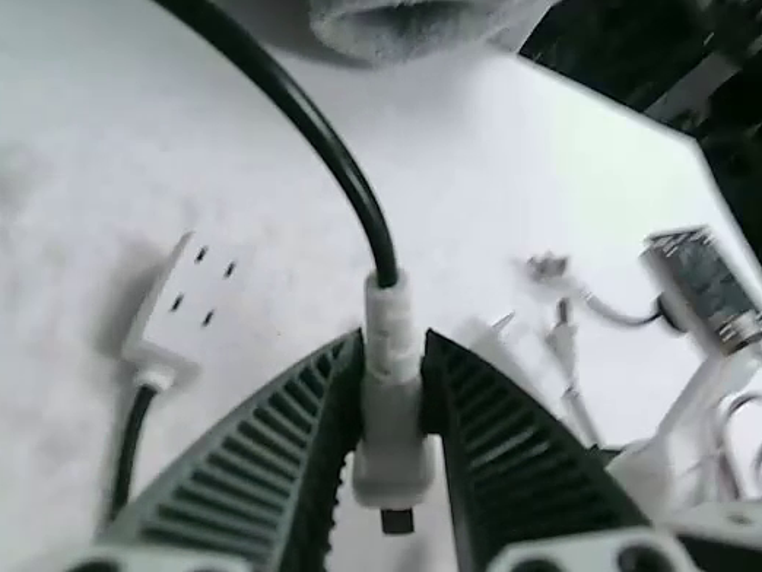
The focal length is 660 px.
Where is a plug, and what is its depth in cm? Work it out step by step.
Location: (177, 324)
Opposite edges: (148, 295), (224, 329)
Apparent size = √((224 - 148)² + (329 - 295)²) = 83 px
Real size ≈ 3.1 cm
Distance = focal length × real size / apparent size = 660 × 3.1 / 83 = 24.7 cm
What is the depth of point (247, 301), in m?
0.270
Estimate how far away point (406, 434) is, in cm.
12.0
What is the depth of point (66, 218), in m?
0.247
